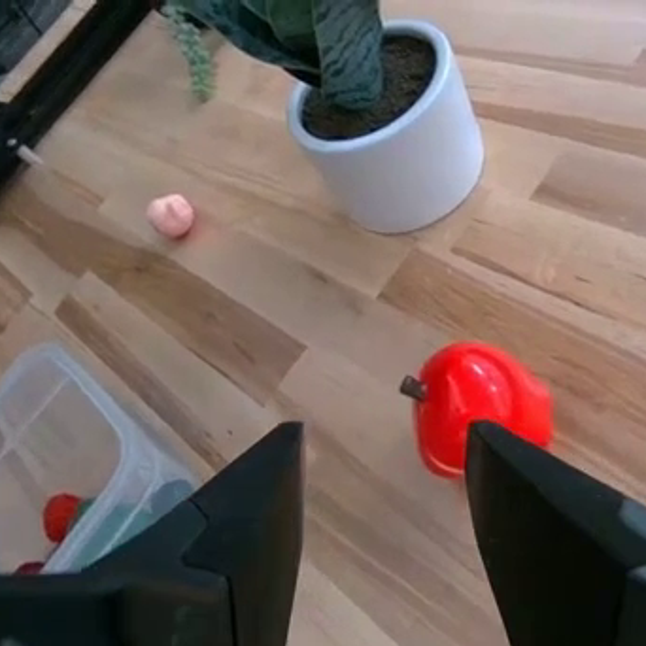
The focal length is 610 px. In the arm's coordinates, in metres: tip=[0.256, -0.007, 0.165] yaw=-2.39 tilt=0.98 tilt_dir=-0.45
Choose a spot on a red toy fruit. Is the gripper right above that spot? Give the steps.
Red toy fruit: at (476, 386)
Where the gripper would land: (565, 587)
Gap right in the image ≈ -0.014 m
Gap up in the image ≈ 0.070 m
Image right, in the arm's axes = (cos(yaw), sin(yaw)) = (cos(-2.39), sin(-2.39)) = (-0.731, -0.683)
Image up, in the arm's axes = (-sin(yaw), cos(yaw)) = (0.683, -0.731)
Move = gap right × image right + gap up × image up = -0.014 × (-0.731, -0.683) + 0.070 × (0.683, -0.731) = (0.058, -0.042) m
New position = tip + move = (0.256, -0.007) + (0.058, -0.042) = (0.314, -0.049) m
Length of the move = √(0.058² + (-0.042)²) = 0.072 m
Lined up (within 0.02 m)? 0.072 ≥ 0.02, so no
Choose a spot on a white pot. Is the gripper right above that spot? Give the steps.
White pot: at (401, 172)
Where the gripper would land: (565, 587)
Gap right in the image ≈ -0.039 m
Gap up in the image ≈ 0.200 m
Image right, in the arm's axes = (cos(yaw), sin(yaw)) = (cos(-2.39), sin(-2.39)) = (-0.731, -0.683)
Image up, in the arm's axes = (-sin(yaw), cos(yaw)) = (0.683, -0.731)
Move = gap right × image right + gap up × image up = -0.039 × (-0.731, -0.683) + 0.200 × (0.683, -0.731) = (0.165, -0.120) m
New position = tip + move = (0.256, -0.007) + (0.165, -0.120) = (0.421, -0.127) m
Length of the move = √(0.165² + (-0.120)²) = 0.204 m
Lined up (within 0.02 m)? 0.204 ≥ 0.02, so no
